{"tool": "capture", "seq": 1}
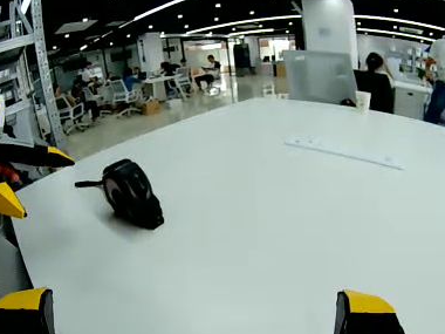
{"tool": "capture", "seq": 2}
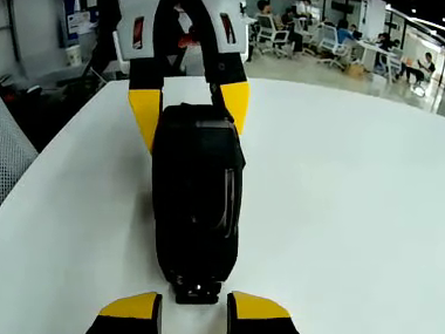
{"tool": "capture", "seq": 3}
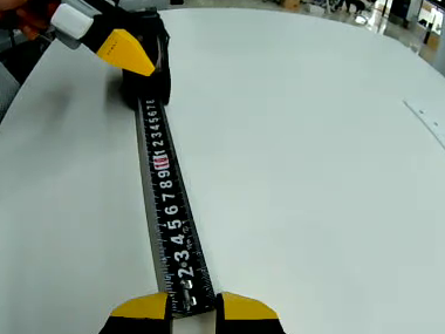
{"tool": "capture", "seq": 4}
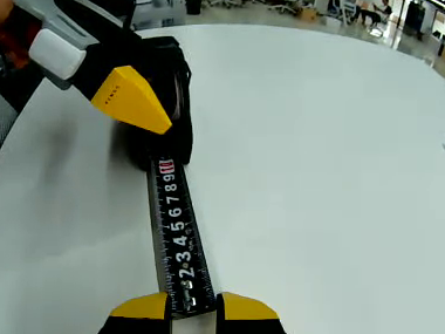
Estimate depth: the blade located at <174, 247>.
0.13 m
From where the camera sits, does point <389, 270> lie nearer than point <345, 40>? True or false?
true
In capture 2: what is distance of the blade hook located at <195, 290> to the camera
0.13 m
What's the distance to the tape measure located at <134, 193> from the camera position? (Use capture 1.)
0.32 m
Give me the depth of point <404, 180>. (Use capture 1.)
0.37 m
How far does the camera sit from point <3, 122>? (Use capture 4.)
0.22 m
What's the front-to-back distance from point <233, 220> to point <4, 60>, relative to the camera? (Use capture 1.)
0.55 m
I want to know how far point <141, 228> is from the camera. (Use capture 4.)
0.15 m
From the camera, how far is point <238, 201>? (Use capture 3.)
0.17 m
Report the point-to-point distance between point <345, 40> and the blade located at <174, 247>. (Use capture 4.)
0.63 m
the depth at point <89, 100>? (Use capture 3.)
0.24 m
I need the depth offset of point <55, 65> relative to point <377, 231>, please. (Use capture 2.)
0.87 m
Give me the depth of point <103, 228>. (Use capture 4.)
0.15 m
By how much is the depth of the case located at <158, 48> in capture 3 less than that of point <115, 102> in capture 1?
4.49 m
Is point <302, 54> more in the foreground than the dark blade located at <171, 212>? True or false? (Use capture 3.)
false
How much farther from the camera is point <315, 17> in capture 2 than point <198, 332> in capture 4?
4.22 m
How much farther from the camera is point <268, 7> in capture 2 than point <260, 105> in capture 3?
4.14 m
